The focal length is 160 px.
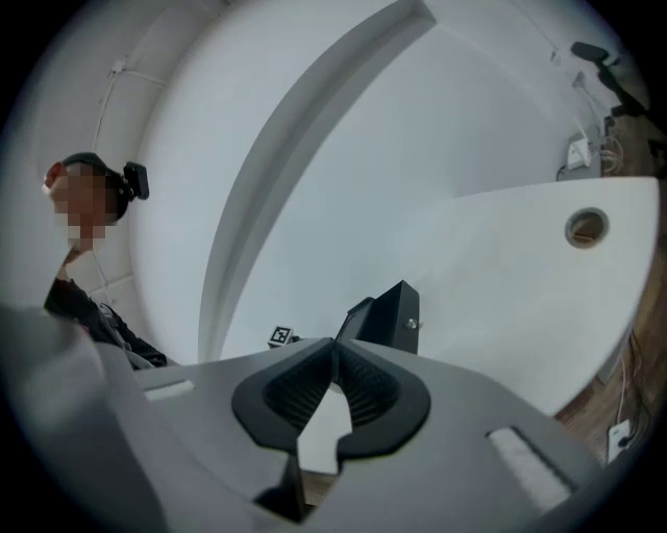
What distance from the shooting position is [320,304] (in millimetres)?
733

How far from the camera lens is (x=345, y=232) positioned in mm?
621

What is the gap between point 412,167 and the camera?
501 millimetres

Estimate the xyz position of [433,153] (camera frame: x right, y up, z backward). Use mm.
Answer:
(368, 417, -467)

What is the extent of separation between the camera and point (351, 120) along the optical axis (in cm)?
49.6

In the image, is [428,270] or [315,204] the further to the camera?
[315,204]

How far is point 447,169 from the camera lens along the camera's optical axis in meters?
0.470

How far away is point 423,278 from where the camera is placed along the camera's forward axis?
0.407 m

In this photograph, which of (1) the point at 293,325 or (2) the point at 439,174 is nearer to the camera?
(2) the point at 439,174

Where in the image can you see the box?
(392, 311)

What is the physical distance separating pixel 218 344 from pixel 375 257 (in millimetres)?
1459

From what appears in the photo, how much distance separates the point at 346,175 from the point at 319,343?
61.2 cm

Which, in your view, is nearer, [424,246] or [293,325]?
[424,246]

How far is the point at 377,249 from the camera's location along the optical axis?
0.610 meters

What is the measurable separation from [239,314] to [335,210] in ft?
2.860

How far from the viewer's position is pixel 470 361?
0.151 m

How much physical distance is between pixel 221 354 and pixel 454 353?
1696 mm

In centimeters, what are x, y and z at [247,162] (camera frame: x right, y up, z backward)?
(-32.2, 37.1, -47.6)
